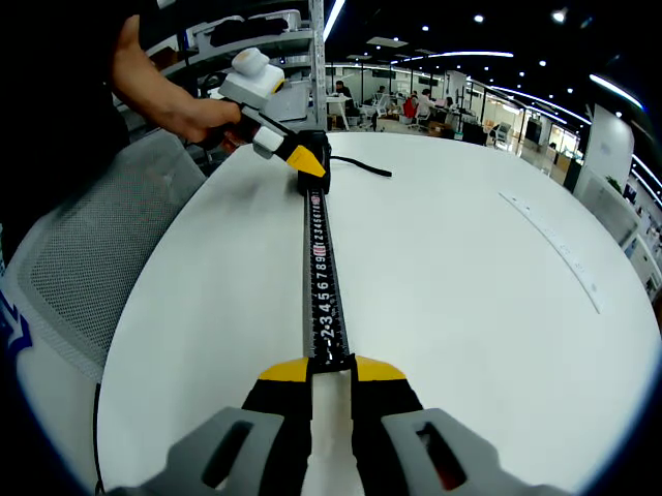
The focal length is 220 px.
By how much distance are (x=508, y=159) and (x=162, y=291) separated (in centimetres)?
100.4

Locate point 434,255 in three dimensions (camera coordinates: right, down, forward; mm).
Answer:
(100, 0, 203)

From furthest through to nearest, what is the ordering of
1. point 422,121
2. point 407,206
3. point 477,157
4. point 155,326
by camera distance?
point 422,121, point 477,157, point 407,206, point 155,326

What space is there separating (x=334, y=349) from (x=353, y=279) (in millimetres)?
74

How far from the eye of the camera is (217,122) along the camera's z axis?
0.20 m

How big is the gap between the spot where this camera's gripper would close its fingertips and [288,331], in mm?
46

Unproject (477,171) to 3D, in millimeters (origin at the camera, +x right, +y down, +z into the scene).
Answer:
(335, -200, 408)

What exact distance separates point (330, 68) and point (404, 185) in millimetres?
5981

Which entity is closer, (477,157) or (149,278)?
(149,278)

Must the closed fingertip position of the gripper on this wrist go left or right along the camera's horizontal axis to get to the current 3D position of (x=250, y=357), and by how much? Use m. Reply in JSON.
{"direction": "left", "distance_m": 0.063}

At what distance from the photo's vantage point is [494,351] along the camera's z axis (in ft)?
0.41

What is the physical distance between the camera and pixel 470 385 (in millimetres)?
109

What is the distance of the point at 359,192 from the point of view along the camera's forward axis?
0.30 metres

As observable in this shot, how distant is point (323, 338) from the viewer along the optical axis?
12.6 centimetres

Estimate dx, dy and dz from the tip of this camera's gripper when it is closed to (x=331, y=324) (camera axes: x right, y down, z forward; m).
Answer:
(-0.006, -0.017, 0.010)

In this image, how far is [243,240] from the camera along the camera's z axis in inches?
8.93

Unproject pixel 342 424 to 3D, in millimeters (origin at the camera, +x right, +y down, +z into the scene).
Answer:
(5, 99, 100)

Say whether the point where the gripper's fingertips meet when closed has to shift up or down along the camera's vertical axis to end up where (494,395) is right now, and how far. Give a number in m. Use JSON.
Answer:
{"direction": "down", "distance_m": 0.037}

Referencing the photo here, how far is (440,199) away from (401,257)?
15.2 centimetres

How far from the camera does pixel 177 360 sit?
0.12 metres

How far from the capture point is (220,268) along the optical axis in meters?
0.20

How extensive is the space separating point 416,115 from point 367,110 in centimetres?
122.8

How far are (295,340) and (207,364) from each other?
0.07m

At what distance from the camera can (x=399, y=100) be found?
425.6cm

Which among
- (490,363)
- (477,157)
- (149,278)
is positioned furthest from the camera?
(477,157)

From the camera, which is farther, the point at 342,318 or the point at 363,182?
the point at 363,182

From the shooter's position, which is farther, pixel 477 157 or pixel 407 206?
pixel 477 157
